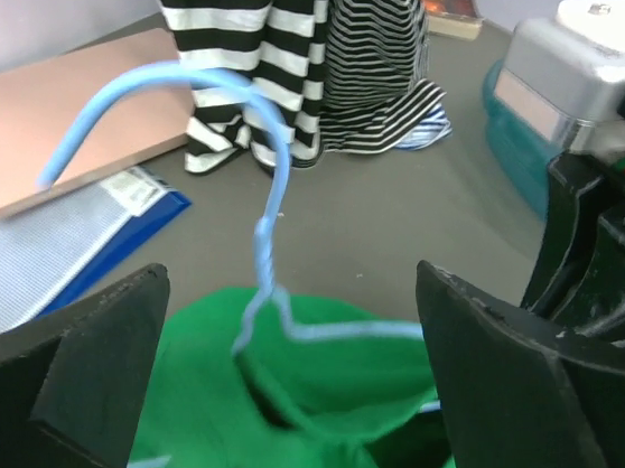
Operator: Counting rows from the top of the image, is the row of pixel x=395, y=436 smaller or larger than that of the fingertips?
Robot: larger
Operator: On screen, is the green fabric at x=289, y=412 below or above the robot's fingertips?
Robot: below
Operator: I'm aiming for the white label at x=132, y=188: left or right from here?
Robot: left
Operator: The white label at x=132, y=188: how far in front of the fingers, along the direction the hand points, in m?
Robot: around 0.242 m
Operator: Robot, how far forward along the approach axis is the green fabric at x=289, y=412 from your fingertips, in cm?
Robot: around 2.2 cm
